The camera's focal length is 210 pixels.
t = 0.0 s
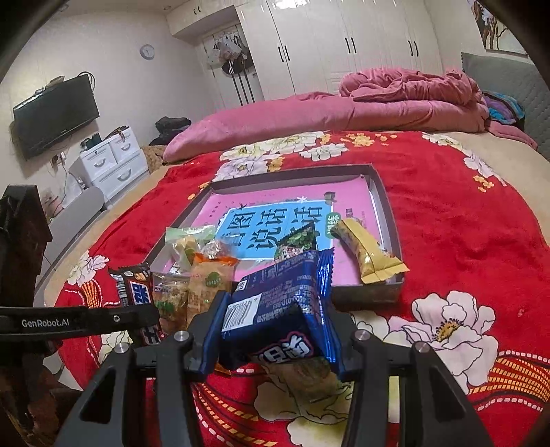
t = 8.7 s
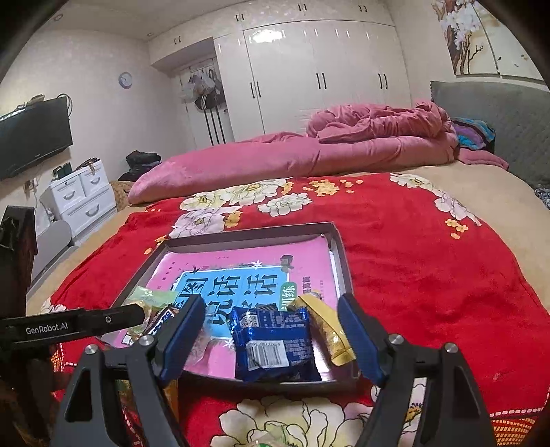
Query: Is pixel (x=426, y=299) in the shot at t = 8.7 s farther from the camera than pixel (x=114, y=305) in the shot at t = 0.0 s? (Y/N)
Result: N
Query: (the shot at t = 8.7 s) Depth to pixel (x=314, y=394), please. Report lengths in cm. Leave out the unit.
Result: 13.6
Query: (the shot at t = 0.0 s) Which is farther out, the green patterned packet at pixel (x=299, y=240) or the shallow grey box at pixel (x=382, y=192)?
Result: shallow grey box
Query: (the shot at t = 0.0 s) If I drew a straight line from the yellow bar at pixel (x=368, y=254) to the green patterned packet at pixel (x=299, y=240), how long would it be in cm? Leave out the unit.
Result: 7.1
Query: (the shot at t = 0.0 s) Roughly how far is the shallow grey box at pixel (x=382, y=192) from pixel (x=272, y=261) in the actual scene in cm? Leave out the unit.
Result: 16.3
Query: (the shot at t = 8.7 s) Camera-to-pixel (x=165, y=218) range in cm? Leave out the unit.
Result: 50.0
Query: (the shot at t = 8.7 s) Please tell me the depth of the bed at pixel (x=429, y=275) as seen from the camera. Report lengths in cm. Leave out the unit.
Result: 20.1
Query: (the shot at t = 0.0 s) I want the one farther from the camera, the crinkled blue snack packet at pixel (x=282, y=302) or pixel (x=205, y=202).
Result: pixel (x=205, y=202)
